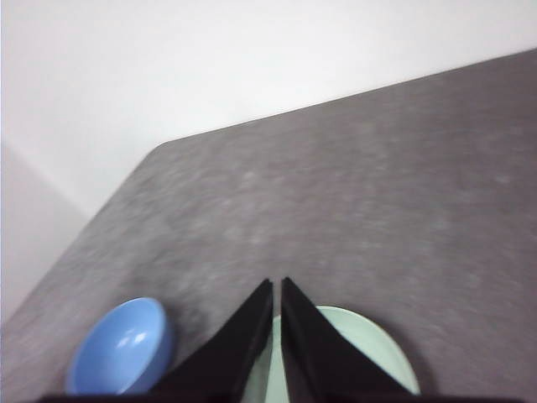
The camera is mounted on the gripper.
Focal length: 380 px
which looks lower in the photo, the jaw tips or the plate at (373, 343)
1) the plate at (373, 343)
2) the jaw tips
1
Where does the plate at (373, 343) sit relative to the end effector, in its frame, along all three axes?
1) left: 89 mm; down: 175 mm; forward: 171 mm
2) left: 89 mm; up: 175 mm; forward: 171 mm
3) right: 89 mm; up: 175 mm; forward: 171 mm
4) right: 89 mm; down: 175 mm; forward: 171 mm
4
